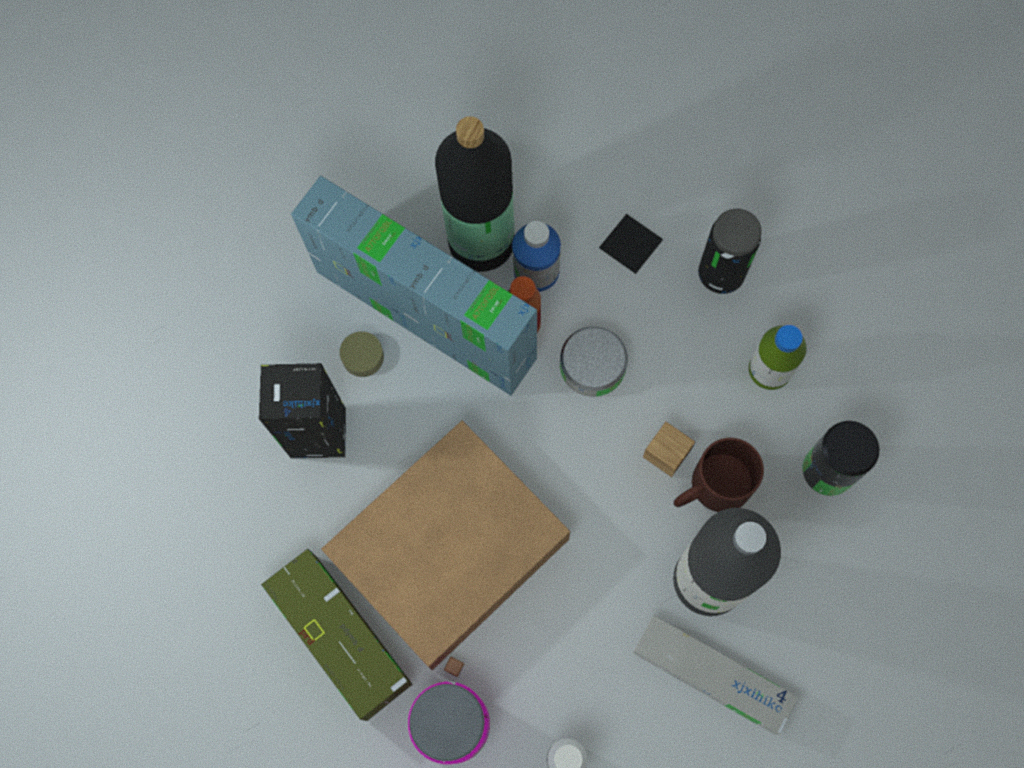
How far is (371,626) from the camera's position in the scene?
1541 millimetres

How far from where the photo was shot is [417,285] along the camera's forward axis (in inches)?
57.54

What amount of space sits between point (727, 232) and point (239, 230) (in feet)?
2.101

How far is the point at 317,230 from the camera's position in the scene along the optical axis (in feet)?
4.867

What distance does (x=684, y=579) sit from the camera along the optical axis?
4.752 feet

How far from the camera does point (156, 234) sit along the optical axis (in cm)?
169.0

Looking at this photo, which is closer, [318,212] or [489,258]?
[318,212]

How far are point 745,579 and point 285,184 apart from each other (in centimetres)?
82.2

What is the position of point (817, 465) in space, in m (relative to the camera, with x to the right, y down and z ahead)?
(0.360, 0.096, 1.506)

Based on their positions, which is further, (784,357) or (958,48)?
(958,48)

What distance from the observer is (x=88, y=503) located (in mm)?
1589

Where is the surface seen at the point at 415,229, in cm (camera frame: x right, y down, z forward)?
(-12.7, -20.4, 168.6)

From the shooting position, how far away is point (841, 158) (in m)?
1.704

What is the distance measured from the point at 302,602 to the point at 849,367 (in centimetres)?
73.9

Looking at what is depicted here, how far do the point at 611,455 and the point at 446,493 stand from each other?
0.720 feet

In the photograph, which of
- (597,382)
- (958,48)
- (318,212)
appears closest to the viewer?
(318,212)

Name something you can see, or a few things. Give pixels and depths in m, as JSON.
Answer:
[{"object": "can", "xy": [593, 361], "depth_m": 1.593}]

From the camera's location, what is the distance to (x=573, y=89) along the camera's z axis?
5.708ft
